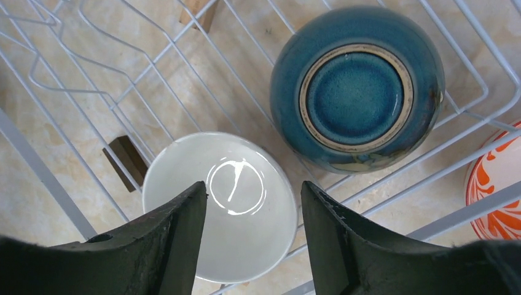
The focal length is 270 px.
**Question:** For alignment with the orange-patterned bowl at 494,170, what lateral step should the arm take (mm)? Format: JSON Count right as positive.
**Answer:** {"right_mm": 188}

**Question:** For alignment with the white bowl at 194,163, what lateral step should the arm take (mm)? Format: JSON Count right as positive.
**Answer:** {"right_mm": -48}

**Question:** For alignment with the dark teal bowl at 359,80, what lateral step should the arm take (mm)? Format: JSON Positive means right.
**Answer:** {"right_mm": 58}

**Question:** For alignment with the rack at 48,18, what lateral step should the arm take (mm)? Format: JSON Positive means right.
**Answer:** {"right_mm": -238}

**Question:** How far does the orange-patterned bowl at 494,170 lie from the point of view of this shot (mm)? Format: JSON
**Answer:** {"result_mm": 206}

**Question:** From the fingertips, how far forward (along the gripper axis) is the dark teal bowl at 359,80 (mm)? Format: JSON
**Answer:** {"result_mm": 43}

